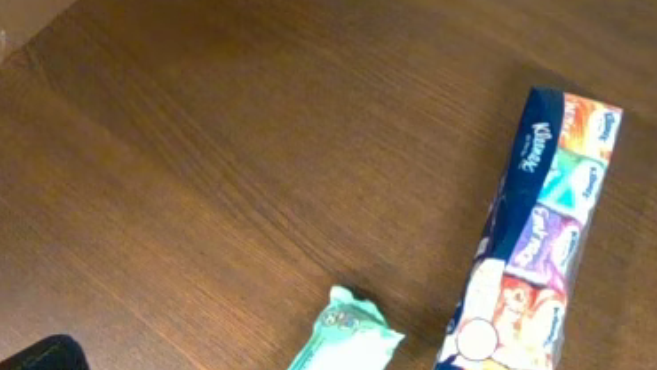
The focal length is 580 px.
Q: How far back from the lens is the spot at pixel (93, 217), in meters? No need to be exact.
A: 0.51m
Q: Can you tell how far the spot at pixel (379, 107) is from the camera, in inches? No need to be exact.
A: 20in
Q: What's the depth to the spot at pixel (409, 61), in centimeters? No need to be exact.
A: 53cm
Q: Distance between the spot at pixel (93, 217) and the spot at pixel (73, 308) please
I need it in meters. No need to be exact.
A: 0.07m
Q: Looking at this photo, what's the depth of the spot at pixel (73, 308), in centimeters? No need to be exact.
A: 48cm
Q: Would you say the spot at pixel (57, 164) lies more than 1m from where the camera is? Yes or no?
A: No
